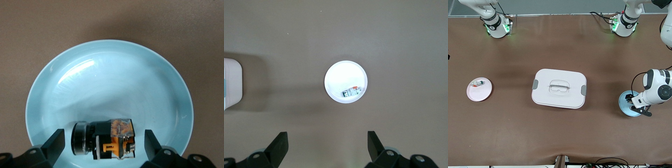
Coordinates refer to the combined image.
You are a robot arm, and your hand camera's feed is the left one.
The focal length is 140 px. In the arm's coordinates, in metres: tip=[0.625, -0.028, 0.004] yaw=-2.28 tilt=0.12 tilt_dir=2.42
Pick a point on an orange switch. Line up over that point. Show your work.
Orange switch: at (103, 139)
Spot straight below the gripper: (104, 136)
Offset right in the image ≈ 0.001 m
Offset up in the image ≈ 0.013 m (measured in the arm's xy plane; from this camera angle, the point appears below the landing spot)
Image right, in the arm's axes = (cos(yaw), sin(yaw)) = (cos(-2.28), sin(-2.28)) = (-0.651, -0.759)
Image up, in the arm's axes = (-sin(yaw), cos(yaw)) = (0.759, -0.651)
Move = offset right * image right + offset up * image up = 0.001 * (-0.651, -0.759) + 0.013 * (0.759, -0.651) = (0.009, -0.009) m
Goal = tip + move = (0.625, -0.028) + (0.009, -0.009) = (0.634, -0.037) m
Length of the move = sqrt(0.009^2 + (-0.009)^2) = 0.013 m
Lined up already (within 0.02 m)? 0.013 < 0.02, so yes
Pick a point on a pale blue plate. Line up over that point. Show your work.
Pale blue plate: at (105, 77)
Spot straight below the gripper: (104, 136)
Offset right in the image ≈ 0.003 m
Offset up in the image ≈ 0.073 m
Image right, in the arm's axes = (cos(yaw), sin(yaw)) = (cos(-2.28), sin(-2.28)) = (-0.651, -0.759)
Image up, in the arm's axes = (-sin(yaw), cos(yaw)) = (0.759, -0.651)
Move = offset right * image right + offset up * image up = 0.003 * (-0.651, -0.759) + 0.073 * (0.759, -0.651) = (0.053, -0.050) m
Goal = tip + move = (0.625, -0.028) + (0.053, -0.050) = (0.678, -0.078) m
Length of the move = sqrt(0.053^2 + (-0.050)^2) = 0.073 m
Lined up already (within 0.02 m)? 0.073 >= 0.02, so no
